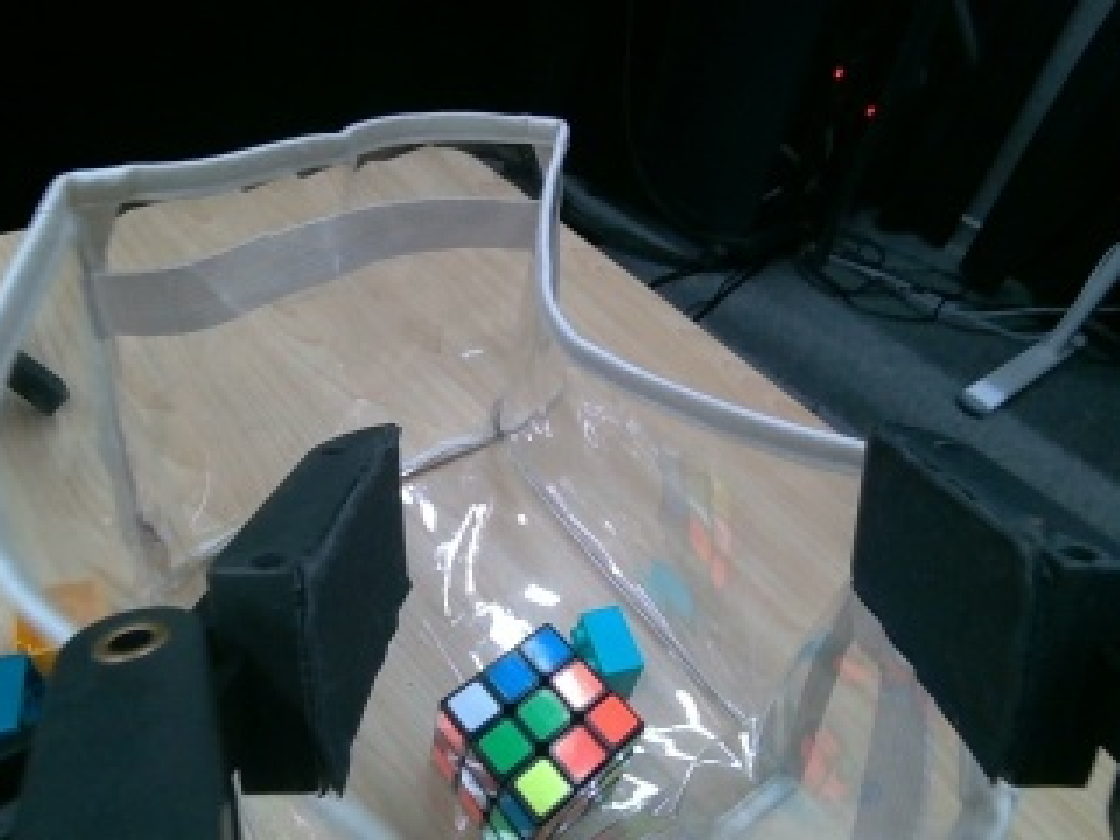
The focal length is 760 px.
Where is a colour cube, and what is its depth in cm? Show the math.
Location: (537, 726)
Edge pixels: (463, 801), (600, 676)
Apparent size = sqrt((600 - 463)**2 + (801 - 676)**2) = 185 px
Actual size ~ 7.3 cm
Distance = focal length * actual size / apparent size = 760 * 7.3 / 185 = 30.0 cm
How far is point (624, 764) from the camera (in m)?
0.296
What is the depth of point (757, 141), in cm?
152.9
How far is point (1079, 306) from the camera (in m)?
1.645
